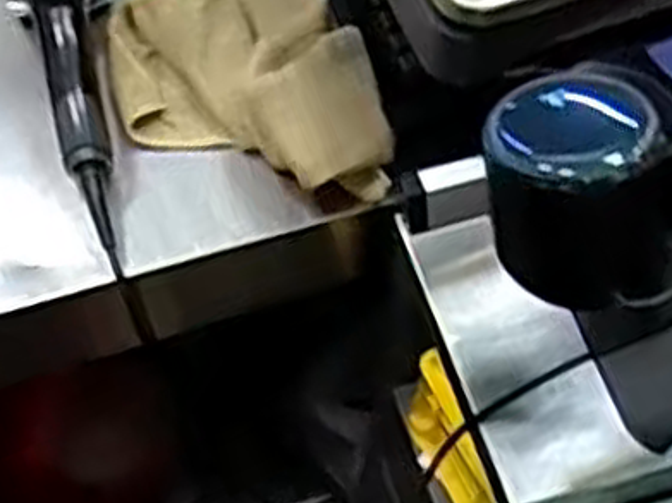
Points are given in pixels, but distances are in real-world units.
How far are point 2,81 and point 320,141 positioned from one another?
0.754 ft

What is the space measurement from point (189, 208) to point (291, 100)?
3.50 inches

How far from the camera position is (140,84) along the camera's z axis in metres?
0.70

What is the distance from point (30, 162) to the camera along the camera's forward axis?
69.8 cm

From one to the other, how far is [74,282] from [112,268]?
22 millimetres

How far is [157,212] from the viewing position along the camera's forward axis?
2.202 feet

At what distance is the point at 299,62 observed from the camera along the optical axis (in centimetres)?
65.0

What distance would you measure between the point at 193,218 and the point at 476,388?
7.64 inches

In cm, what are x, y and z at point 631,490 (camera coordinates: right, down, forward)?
(13.4, 10.8, 52.4)

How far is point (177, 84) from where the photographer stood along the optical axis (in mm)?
703

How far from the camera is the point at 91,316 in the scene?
26.66 inches

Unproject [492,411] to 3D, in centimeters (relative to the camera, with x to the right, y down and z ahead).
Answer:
(7.6, 7.8, 56.5)

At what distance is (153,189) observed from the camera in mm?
680

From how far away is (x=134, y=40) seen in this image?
722 millimetres

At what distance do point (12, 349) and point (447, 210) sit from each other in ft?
0.88

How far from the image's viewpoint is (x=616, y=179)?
45.5cm

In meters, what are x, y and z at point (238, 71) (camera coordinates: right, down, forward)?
(-0.058, -0.107, 0.689)
